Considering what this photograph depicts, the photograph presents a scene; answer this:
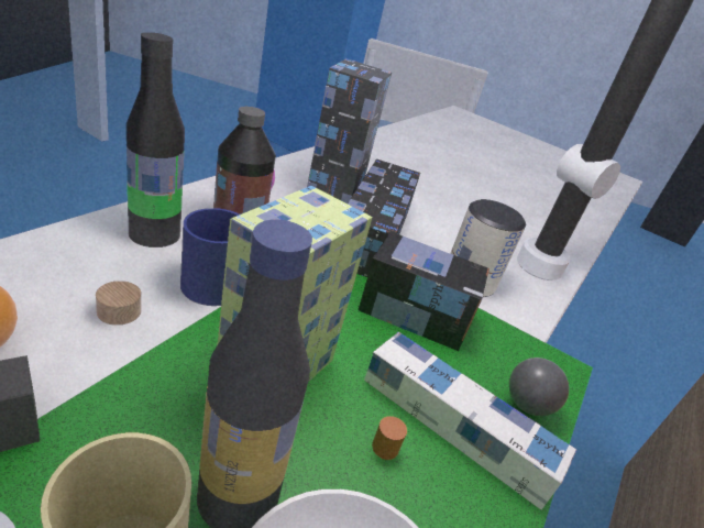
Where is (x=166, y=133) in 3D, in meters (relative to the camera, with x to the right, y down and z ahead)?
(-0.194, -0.137, 0.542)

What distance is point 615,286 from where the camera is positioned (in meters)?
2.503

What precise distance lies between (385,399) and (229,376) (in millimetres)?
242

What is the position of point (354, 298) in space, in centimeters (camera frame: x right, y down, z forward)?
(0.3, 4.1, 61.6)

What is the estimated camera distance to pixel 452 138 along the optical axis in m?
1.211

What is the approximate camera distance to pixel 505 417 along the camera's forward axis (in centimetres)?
45.6

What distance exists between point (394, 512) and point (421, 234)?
1.596 feet

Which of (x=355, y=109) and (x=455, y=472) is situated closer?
(x=455, y=472)

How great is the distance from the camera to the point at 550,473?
0.416 meters

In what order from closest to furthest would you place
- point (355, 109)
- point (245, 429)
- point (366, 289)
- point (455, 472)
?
point (245, 429) → point (455, 472) → point (366, 289) → point (355, 109)

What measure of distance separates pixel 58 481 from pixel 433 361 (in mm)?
321

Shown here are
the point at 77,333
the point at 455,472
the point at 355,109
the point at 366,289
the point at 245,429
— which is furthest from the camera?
the point at 355,109

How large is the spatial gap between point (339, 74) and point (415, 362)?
1.225 feet

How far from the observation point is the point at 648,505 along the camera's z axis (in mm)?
1189

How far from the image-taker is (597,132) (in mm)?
651

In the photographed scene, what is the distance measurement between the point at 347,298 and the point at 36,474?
0.886 ft

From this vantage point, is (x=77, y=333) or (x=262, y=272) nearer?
(x=262, y=272)

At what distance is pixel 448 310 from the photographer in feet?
1.827

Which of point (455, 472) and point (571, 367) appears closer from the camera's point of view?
point (455, 472)

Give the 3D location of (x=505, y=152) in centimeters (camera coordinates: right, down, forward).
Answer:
(35.9, -26.1, 121.0)

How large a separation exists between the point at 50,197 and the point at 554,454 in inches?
86.04

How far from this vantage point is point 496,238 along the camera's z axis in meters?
0.622

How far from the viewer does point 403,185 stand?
0.743 metres
